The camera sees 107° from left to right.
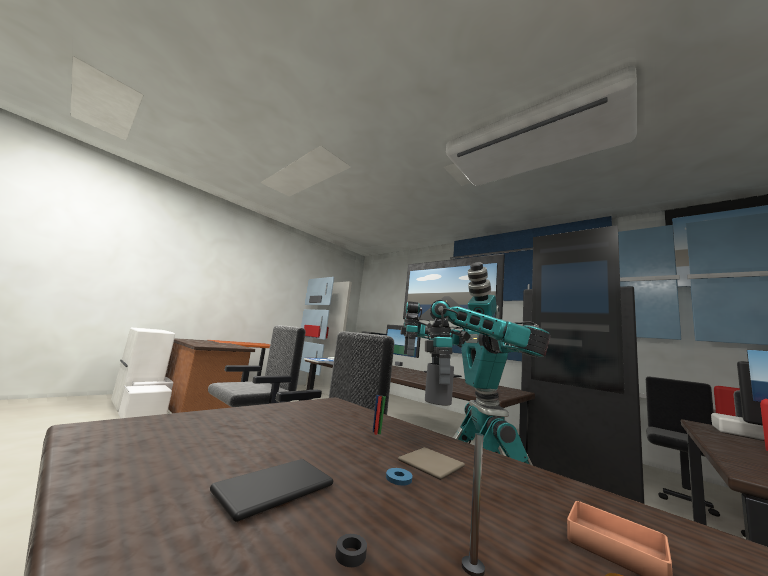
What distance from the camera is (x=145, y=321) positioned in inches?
149.84

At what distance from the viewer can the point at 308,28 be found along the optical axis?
6.097 feet

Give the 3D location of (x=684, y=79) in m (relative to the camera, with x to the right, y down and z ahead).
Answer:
(2.033, -1.410, 1.913)

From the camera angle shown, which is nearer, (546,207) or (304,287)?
(546,207)

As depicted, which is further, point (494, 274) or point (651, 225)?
point (651, 225)

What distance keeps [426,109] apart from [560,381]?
2.518 metres

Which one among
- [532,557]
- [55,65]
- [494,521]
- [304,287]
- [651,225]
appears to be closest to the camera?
[532,557]

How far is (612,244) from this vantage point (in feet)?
7.434

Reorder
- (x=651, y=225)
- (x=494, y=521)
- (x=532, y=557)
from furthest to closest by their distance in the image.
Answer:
1. (x=651, y=225)
2. (x=494, y=521)
3. (x=532, y=557)

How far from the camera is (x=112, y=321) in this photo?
3566mm

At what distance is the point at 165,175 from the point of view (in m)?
4.027

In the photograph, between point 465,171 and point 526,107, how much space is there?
30.96 inches

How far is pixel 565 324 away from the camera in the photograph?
2.363m

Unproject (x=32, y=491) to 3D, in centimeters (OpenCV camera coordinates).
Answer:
(-196.3, 113.7, 158.0)

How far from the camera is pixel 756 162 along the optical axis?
2.569 m

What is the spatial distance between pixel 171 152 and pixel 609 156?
4819 mm

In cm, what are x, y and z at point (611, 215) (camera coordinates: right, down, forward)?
(302.5, -96.4, 376.1)

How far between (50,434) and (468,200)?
3966 millimetres

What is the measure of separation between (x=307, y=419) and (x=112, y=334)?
159.78 inches

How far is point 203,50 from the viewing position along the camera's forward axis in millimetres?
2093

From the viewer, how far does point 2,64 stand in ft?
7.950

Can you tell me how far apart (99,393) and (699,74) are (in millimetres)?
6385

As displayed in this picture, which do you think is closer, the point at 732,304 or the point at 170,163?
the point at 732,304
